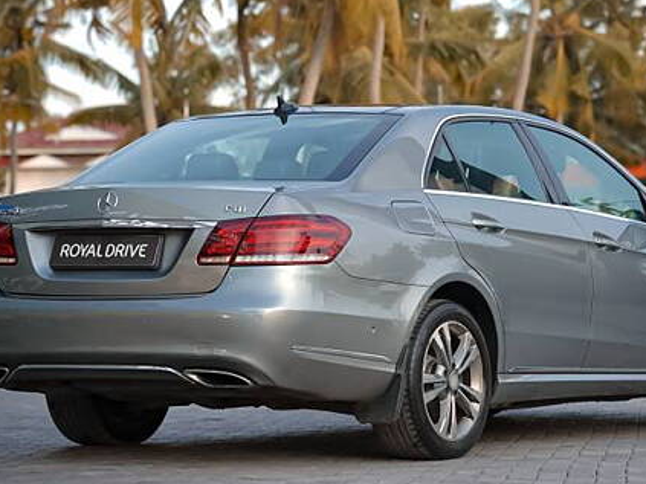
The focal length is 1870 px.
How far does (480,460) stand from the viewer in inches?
344

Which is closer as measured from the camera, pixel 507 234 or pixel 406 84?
pixel 507 234

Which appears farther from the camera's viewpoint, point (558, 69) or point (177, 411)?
point (558, 69)

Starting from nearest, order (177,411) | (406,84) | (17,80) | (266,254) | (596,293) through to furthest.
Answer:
(266,254), (596,293), (177,411), (406,84), (17,80)

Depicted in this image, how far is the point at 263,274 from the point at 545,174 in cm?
226

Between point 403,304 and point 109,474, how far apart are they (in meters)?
1.48

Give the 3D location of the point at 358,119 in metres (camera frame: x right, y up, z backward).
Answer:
(0.17, 0.58, -8.90)

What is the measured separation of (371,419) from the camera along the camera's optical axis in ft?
27.0

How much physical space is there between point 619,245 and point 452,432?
171 centimetres

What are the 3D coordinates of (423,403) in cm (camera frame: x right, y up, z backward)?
(45, -72, -834)

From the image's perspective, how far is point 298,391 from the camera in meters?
7.87

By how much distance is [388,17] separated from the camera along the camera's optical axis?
109 ft

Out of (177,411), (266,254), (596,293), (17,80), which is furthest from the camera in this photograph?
(17,80)

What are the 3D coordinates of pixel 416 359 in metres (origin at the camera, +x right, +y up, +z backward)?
(0.41, -0.52, -8.26)

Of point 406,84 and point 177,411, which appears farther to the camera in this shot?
point 406,84

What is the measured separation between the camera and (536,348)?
9.09m

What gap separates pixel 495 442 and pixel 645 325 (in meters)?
1.02

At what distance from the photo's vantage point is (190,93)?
65.5 metres

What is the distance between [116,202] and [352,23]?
81.8 feet

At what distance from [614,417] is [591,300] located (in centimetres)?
219

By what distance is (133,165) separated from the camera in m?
8.94

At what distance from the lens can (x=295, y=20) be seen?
146 feet

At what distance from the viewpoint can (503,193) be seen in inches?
361
